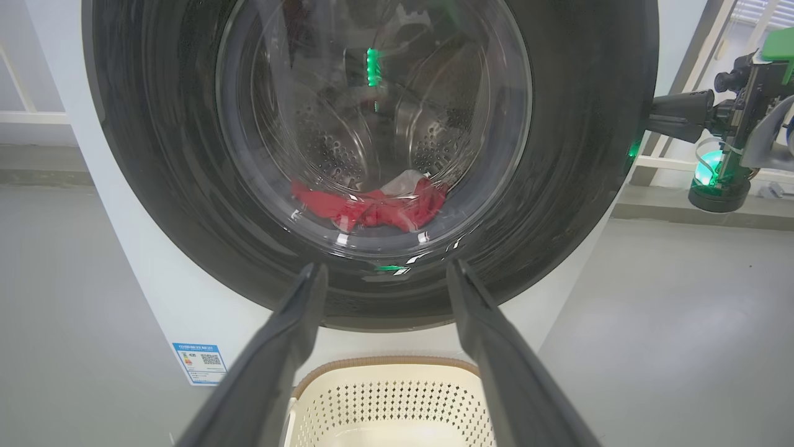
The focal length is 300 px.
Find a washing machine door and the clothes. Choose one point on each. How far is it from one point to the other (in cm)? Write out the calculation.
Washing machine door: at (155, 154), depth ≈ 27.4 cm
Clothes: at (372, 208), depth ≈ 41.4 cm
Difference in the image plane ≈ 19.6 cm
Depth difference = 41.4 − 27.4 = 14.0 cm
Straight-line distance = √(difference in the image plane² + depth difference²) = √(19.6² + 14.0²) = 24.1 cm
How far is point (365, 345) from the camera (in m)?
0.477
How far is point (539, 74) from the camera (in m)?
0.265
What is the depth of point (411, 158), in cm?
38.5
